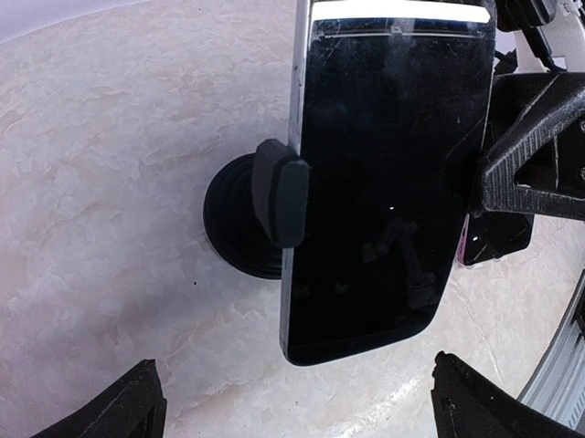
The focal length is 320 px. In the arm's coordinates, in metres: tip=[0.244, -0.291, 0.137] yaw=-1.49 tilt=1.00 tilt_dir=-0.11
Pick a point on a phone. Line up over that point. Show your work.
Phone: at (393, 75)
Spot straight below the gripper: (244, 382)
Gap right in the picture ≈ 0.011 m
Gap up in the picture ≈ 0.072 m
Picture right, in the arm's axes = (cos(yaw), sin(yaw)) = (cos(-1.49), sin(-1.49)) = (0.081, -0.997)
Picture up, in the arm's axes = (-sin(yaw), cos(yaw)) = (0.997, 0.081)
Move = gap right × picture right + gap up × picture up = 0.011 × (0.081, -0.997) + 0.072 × (0.997, 0.081) = (0.073, -0.005) m
Target = tip + move = (0.244, -0.291) + (0.073, -0.005) = (0.317, -0.296) m
Distance to move = √(0.073² + (-0.005)²) = 0.073 m
Lined up before the move (within 0.02 m)? 0.073 ≥ 0.02, so no
